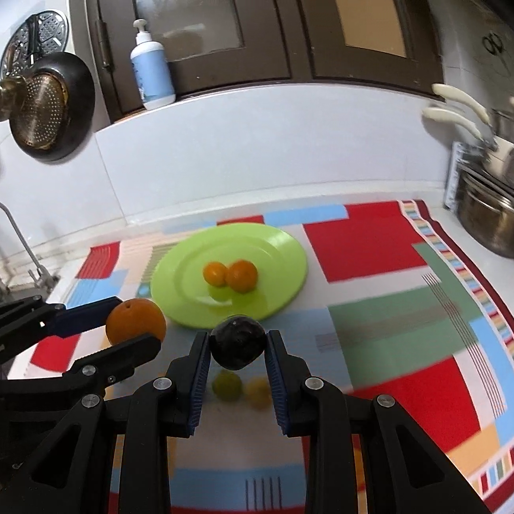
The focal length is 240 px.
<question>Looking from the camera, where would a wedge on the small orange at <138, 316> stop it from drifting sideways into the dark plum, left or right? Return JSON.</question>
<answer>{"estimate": "right"}</answer>
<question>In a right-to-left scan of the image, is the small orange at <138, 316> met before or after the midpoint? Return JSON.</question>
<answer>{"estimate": "after"}</answer>
